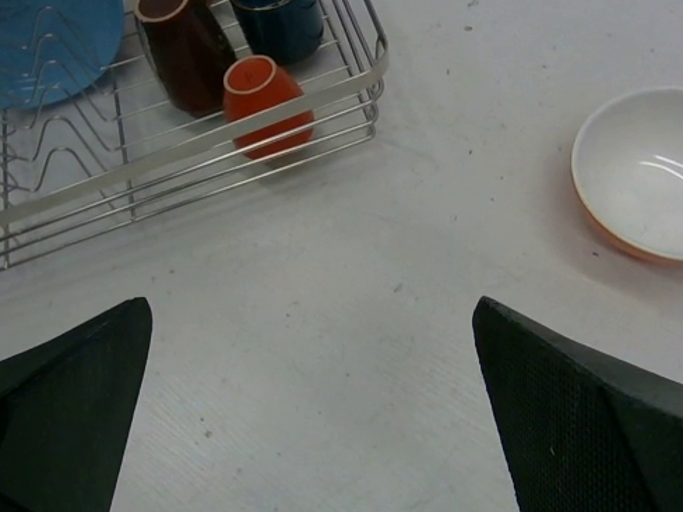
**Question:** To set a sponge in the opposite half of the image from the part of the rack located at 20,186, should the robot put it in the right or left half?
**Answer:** right

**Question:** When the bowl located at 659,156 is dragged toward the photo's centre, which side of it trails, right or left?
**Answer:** right

